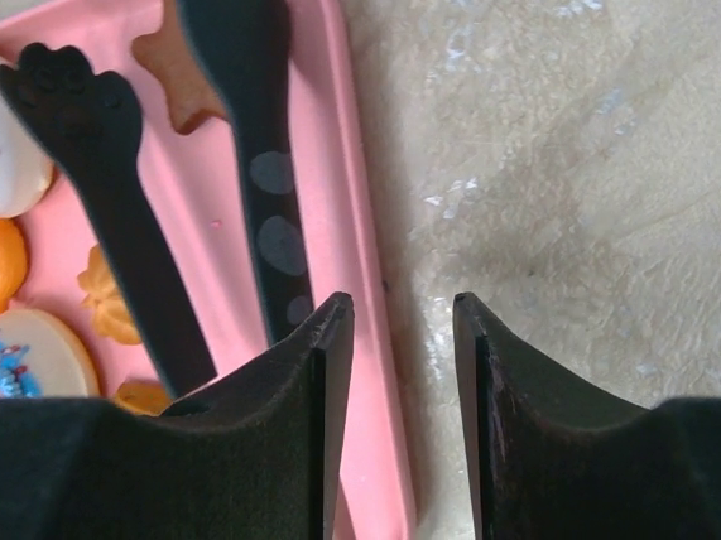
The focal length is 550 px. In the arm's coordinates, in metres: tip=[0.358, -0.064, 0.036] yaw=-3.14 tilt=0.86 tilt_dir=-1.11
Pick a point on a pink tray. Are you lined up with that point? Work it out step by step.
Pink tray: at (97, 17)
Spot straight below the gripper: (434, 286)
Offset right in the image ≈ -0.128 m
Offset up in the image ≈ 0.090 m
Image right, in the arm's axes = (cos(yaw), sin(yaw)) = (cos(-3.14), sin(-3.14)) = (-1.000, -0.002)
Image up, in the arm's axes = (-sin(yaw), cos(yaw)) = (0.002, -1.000)
Move = offset right × image right + offset up × image up = -0.128 × (-1.000, -0.002) + 0.090 × (0.002, -1.000) = (0.128, -0.090) m
New position = tip + move = (0.358, -0.064) + (0.128, -0.090) = (0.486, -0.154) m
Length of the move = √(0.128² + (-0.090)²) = 0.156 m
Lined up (within 0.02 m)? 0.156 ≥ 0.02, so no
